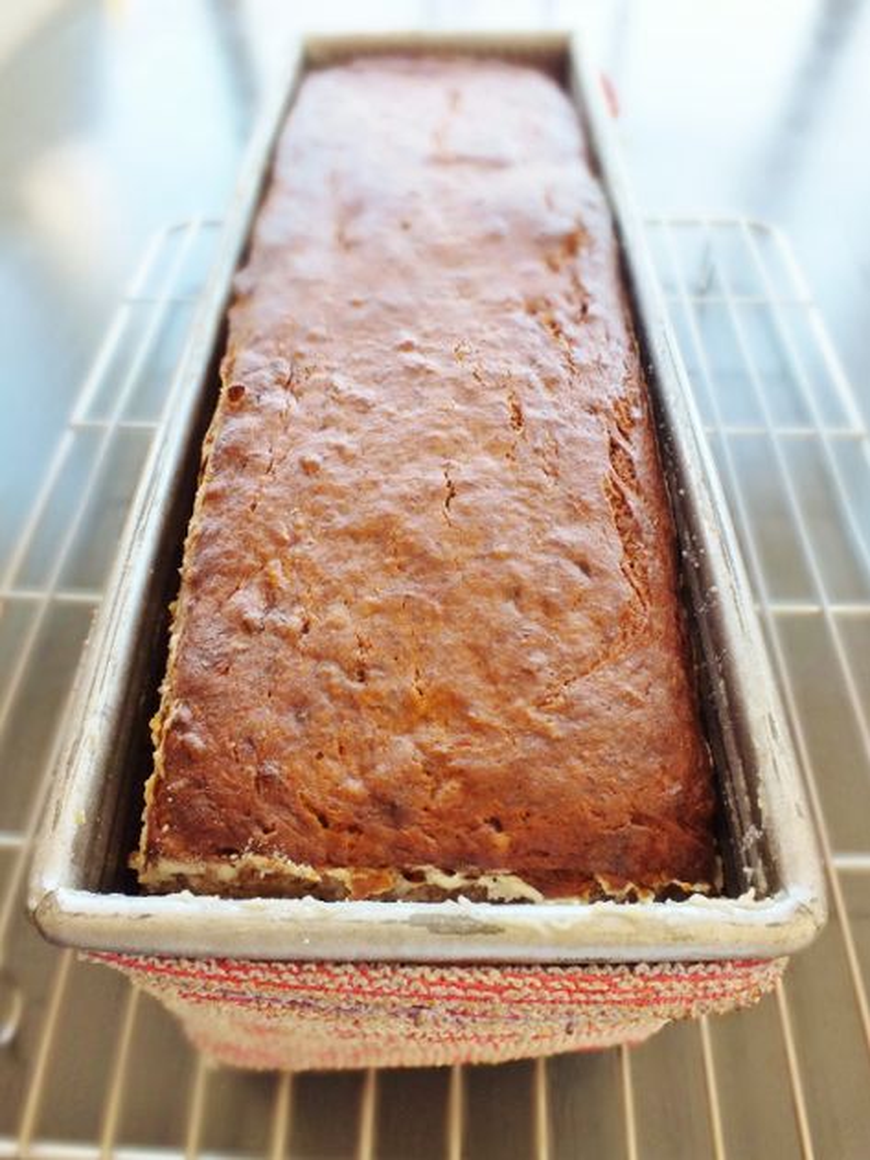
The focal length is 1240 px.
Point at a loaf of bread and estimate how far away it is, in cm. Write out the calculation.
Location: (429, 530)
Edge pixels: (429, 898), (436, 59)
Size in pixels = sqrt((436 - 429)^2 + (898 - 59)^2) = 839 px
Real size ≈ 17.4 cm
Depth = focal length * real size / size in pixels = 1240 * 17.4 / 839 = 25.7 cm
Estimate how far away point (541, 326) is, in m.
0.302
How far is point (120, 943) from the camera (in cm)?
20.5
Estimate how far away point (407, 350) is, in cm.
29.5
